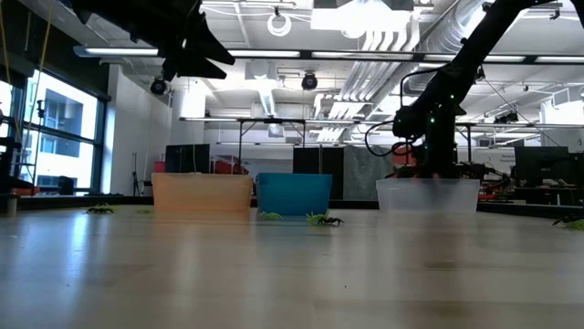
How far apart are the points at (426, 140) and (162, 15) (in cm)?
54.3
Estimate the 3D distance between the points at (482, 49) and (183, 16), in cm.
52.7
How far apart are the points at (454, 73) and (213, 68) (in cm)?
45.9
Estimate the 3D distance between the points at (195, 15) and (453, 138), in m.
0.535
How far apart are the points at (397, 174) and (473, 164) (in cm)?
15.5
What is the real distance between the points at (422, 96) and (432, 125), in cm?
6.6
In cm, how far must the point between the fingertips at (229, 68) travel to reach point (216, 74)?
2.7
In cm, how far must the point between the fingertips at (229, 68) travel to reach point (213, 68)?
3.3
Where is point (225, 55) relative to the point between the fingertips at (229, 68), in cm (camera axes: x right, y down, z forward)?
0.1, -1.1, -3.1
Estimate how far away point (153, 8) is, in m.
0.420
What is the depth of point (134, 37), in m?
0.438
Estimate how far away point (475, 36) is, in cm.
56.2
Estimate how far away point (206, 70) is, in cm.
49.4
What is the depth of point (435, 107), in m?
0.660
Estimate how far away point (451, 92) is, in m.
0.592
